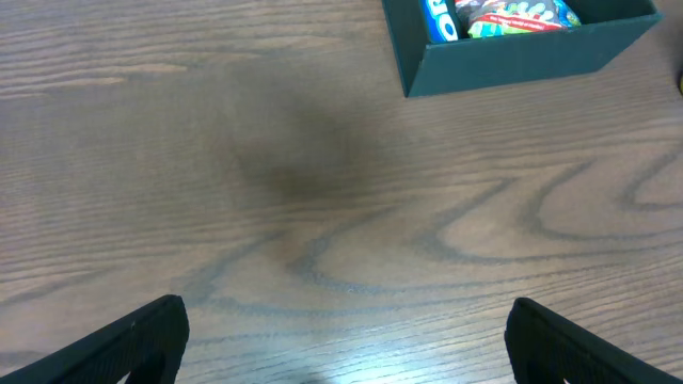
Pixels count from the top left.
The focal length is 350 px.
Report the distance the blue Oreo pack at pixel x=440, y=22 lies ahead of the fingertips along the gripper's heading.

0.272 m

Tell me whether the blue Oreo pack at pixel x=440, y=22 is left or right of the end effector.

right

